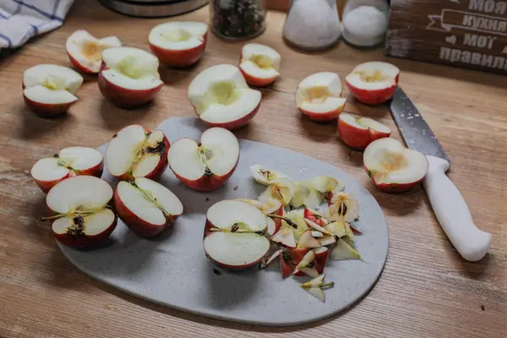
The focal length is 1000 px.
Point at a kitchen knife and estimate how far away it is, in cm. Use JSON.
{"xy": [440, 182], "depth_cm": 100.3}
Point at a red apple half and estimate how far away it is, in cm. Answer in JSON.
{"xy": [223, 97], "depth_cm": 109.7}
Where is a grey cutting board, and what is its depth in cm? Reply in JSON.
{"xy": [243, 290], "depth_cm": 93.1}
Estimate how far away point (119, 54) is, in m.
1.116
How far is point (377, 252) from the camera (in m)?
0.961
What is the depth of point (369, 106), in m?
1.120
